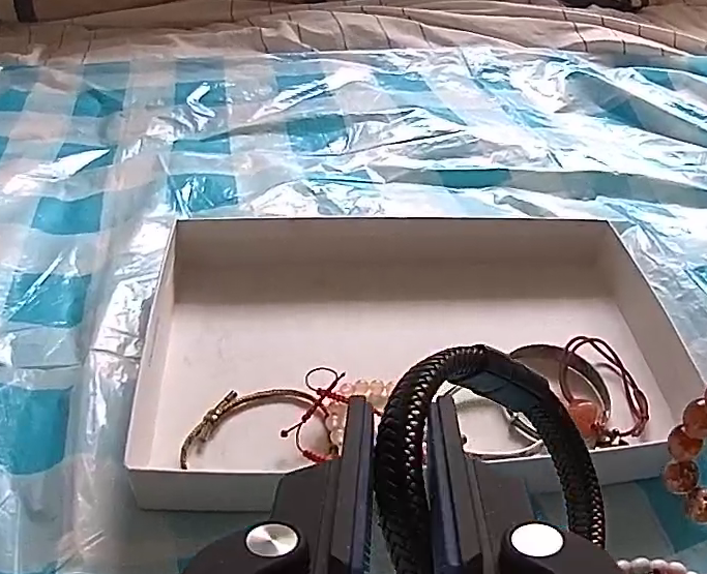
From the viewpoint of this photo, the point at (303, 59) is 72.3 cm away.
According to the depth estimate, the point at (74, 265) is 41.3 cm from the camera.
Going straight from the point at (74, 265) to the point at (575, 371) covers 33.2 cm.
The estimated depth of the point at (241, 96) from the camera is 64.7 cm.
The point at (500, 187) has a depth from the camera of 50.8 cm.
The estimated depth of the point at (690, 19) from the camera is 94.3 cm.
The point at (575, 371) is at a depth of 34.8 cm.
